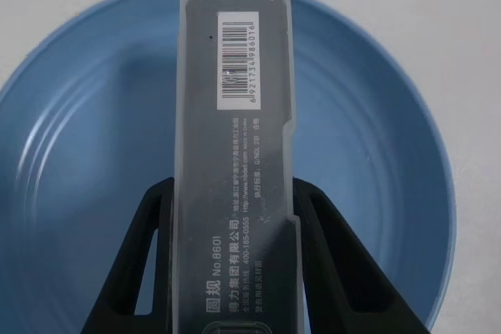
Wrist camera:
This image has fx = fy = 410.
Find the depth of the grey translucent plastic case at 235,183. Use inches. It's about 4.4 inches away.
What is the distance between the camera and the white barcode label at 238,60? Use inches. Looks like 4.6 inches.
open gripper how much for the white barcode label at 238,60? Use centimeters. That'd be about 1.2 centimeters.
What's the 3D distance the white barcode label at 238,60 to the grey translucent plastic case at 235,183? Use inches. Best guess: 1.4 inches.
